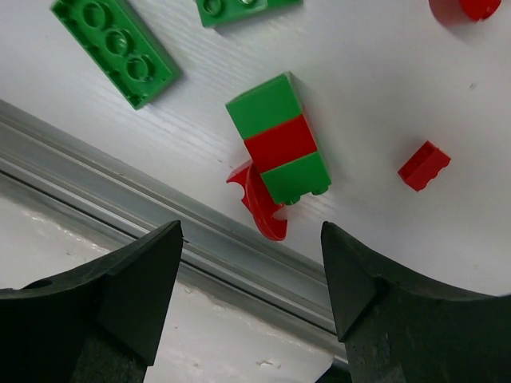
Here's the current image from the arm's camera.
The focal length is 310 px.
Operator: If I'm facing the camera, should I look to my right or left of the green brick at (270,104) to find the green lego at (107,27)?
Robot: Right
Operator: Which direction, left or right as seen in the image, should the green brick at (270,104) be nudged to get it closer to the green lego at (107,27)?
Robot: Left
